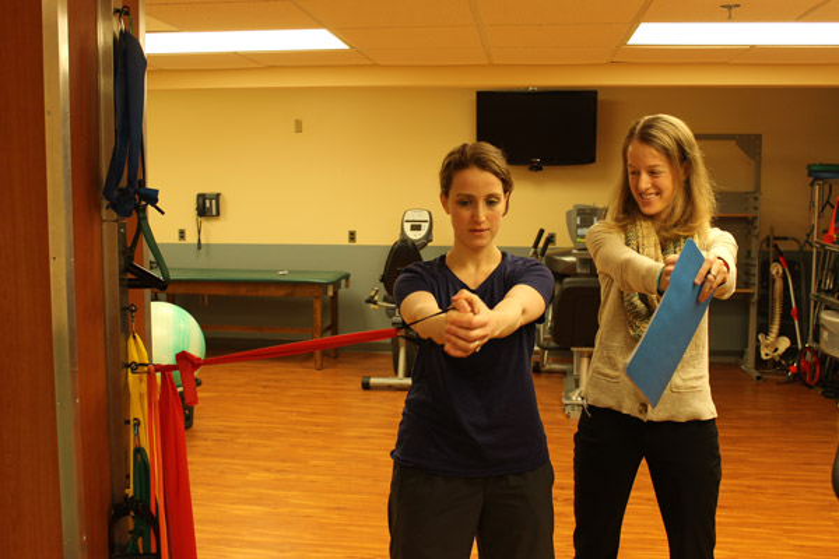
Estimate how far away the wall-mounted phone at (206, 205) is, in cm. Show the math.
Edge pixels: (208, 192), (208, 218)
True size parallel to the image plane ≈ 23.8 cm
Size in the image = 218 − 192 = 26 px
Focal length ≈ 760 px
Distance = focal length × true size ÷ size in the image = 760 × 23.8 ÷ 26 = 695.7 cm
